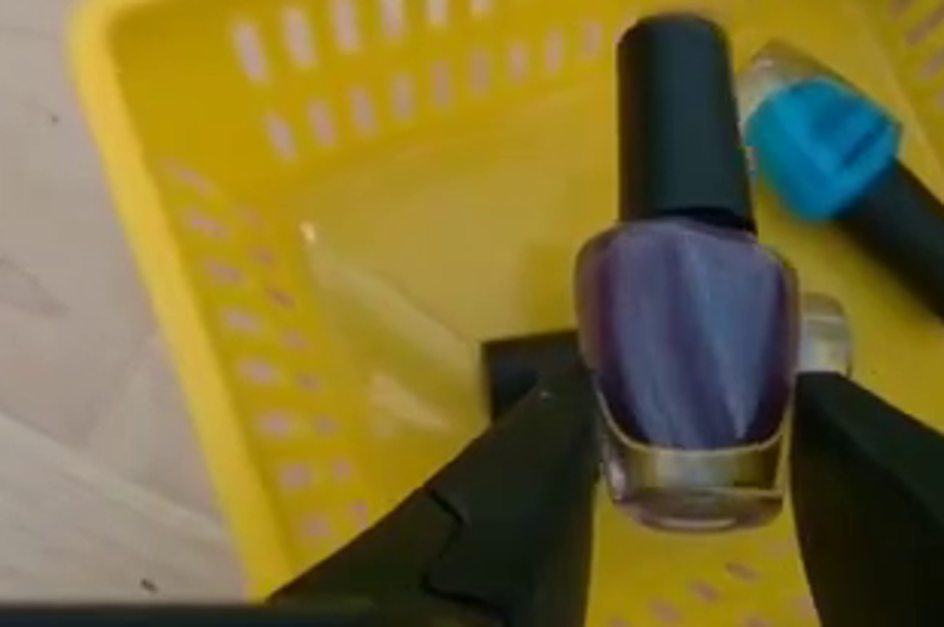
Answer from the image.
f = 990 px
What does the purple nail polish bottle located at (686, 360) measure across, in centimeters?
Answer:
About 2.2cm across.
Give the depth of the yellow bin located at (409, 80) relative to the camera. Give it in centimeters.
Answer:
It's 15.9cm away.
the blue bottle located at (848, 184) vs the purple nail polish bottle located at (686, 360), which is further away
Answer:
I'd go with the blue bottle.
